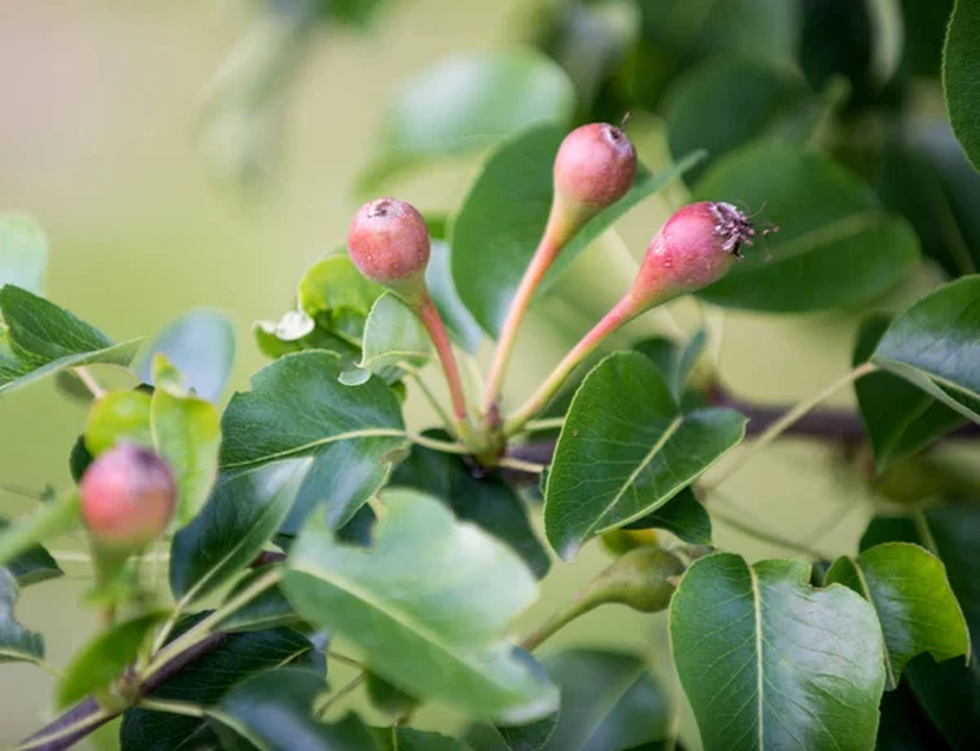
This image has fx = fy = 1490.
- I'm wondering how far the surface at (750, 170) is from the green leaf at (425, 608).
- Roughly 6.9in.
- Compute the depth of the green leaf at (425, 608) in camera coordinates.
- Roughly 9.3in.
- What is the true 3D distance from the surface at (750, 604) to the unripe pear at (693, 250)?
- Roughly 2.6in.
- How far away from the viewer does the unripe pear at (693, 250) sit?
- Roughly 10.9in.
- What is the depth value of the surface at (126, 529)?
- Roughly 9.0in.
